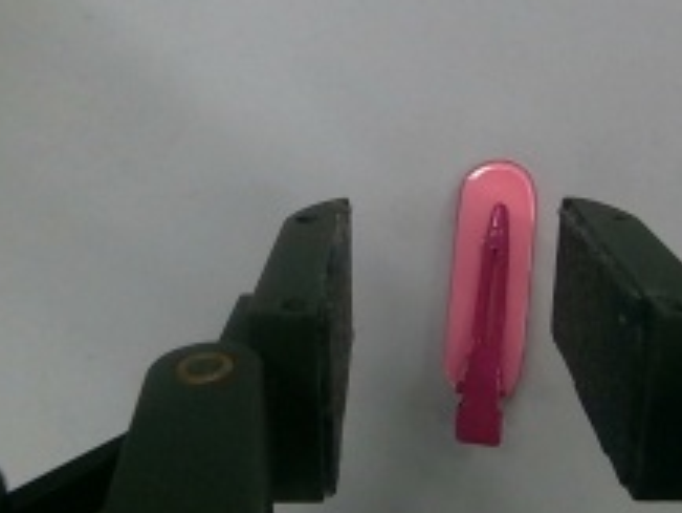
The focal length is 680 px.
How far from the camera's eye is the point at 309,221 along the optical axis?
0.328 feet

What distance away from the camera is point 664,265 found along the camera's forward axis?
80 millimetres

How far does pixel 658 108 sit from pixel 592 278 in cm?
6.0

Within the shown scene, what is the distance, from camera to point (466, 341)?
0.133 meters

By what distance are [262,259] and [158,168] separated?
2.9 centimetres

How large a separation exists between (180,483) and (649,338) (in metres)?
0.050

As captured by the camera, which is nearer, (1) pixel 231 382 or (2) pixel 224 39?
(1) pixel 231 382

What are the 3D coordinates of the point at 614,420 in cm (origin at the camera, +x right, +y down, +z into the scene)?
(3.4, 2.0, 8.2)

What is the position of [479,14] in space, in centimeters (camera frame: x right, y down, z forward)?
(2.8, -4.9, 13.4)

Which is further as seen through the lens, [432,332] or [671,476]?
[432,332]

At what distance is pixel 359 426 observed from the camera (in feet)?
0.459

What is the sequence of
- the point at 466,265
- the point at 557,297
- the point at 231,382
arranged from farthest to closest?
the point at 466,265 > the point at 557,297 > the point at 231,382

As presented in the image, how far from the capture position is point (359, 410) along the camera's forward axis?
0.140m

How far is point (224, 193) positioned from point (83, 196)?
0.031 metres

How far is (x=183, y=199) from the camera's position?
14.5 cm

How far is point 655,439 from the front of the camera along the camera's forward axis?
0.248 feet

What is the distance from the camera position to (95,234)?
148mm

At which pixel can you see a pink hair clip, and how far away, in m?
[488, 316], 0.130 m
